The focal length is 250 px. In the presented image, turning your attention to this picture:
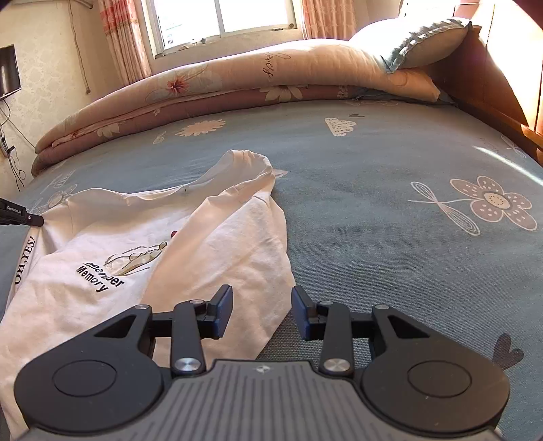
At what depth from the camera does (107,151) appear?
0.753m

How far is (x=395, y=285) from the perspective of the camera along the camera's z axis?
0.202 metres

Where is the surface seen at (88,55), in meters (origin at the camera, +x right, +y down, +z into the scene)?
(-1.784, -1.817, 1.605)

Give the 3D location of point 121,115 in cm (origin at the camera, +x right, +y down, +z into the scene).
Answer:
(-58.7, -48.9, 84.7)

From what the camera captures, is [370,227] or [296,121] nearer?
[370,227]

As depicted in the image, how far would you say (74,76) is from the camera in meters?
1.555

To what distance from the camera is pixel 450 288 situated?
0.183 metres

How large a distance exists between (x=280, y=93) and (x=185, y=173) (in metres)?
0.525

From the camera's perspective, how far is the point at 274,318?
0.169m

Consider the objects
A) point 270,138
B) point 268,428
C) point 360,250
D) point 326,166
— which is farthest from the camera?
point 270,138

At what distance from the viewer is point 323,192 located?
326 mm

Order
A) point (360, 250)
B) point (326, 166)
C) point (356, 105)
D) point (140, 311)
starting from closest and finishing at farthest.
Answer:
point (140, 311) → point (360, 250) → point (326, 166) → point (356, 105)

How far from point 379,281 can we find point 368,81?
28.88 inches

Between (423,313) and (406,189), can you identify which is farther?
(406,189)

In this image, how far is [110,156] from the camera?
2.245 ft

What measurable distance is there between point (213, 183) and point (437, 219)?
28.5 cm

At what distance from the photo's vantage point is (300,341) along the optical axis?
172 mm

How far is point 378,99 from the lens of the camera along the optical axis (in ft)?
2.332

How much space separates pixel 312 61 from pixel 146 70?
2.093m

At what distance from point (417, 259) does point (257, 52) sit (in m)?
0.829

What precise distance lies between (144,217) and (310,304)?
10.48 inches

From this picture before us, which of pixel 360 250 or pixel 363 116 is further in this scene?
pixel 363 116

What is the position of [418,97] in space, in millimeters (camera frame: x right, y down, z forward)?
(517, -453, 633)
